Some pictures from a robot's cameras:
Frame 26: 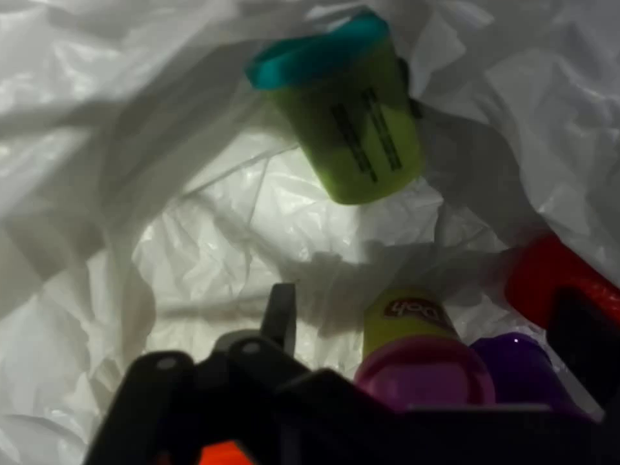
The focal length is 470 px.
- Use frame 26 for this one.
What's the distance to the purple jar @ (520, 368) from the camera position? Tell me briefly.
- I'd say 19.7 centimetres.
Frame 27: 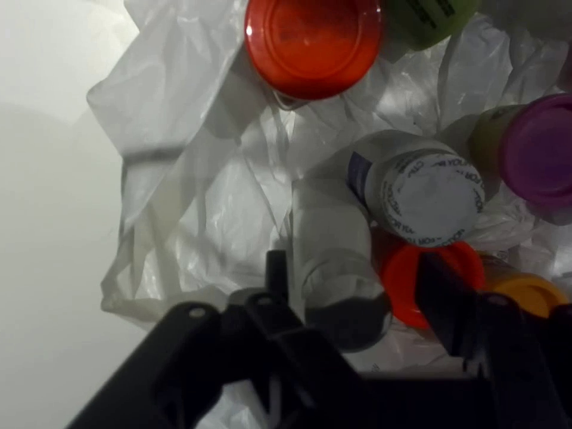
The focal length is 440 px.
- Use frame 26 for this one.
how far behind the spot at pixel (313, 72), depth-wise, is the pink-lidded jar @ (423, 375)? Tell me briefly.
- Estimated 3.3 centimetres.
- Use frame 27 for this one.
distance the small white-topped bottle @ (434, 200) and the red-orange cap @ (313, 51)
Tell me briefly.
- approx 8.0 centimetres
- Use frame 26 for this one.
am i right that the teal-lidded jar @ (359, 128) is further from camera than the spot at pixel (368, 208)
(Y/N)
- N
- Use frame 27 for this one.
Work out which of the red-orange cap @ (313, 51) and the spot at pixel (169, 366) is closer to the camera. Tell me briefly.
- Should be the spot at pixel (169, 366).
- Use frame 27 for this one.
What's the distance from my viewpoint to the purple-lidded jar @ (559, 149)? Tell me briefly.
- 20.7 centimetres.
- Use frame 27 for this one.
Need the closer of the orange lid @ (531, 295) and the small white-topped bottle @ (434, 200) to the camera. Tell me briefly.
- The nearer one is the small white-topped bottle.
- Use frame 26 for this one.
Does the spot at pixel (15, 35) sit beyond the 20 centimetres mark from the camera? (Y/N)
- N
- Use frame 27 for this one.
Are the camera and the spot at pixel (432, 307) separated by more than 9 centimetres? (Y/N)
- Y
